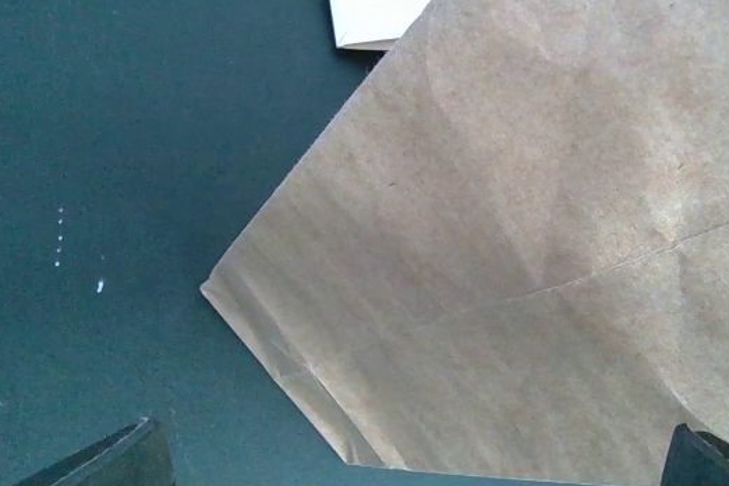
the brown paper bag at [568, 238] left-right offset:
1.1in right
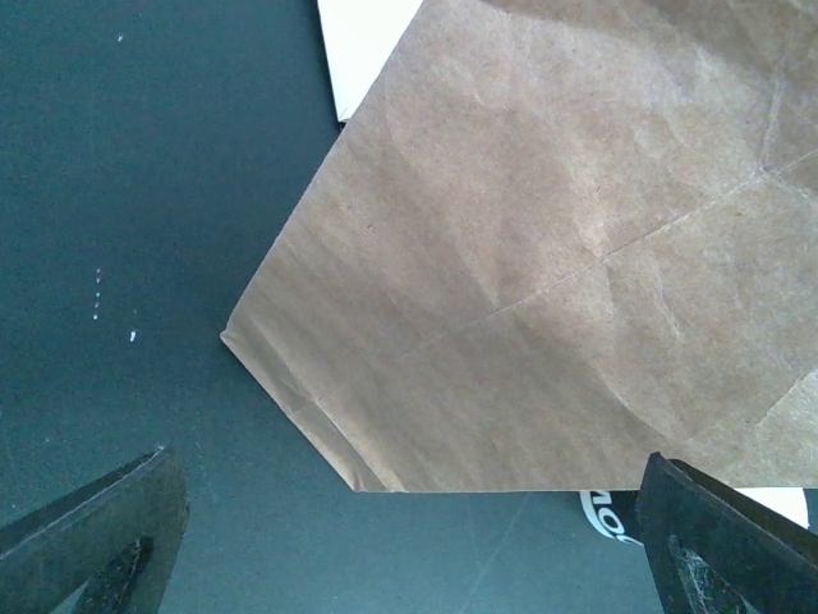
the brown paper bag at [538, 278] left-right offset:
1.1in right
